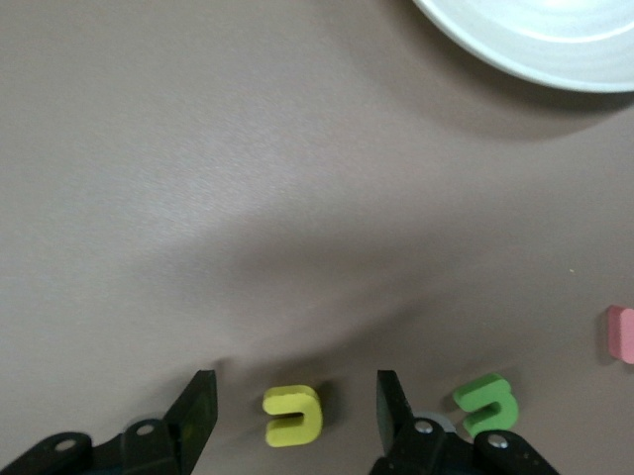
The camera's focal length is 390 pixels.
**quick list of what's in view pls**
Pale round dish, yellow piece, green piece, pink piece, black gripper jaws

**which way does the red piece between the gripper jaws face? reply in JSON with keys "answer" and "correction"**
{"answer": null, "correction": "The piece between the jaws is yellow, not red."}

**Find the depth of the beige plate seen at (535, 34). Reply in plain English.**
I'd say 6.4 inches.

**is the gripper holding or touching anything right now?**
No, the jaws are open and don't appear to be holding anything.

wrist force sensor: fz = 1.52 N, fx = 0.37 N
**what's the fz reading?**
1.52 N

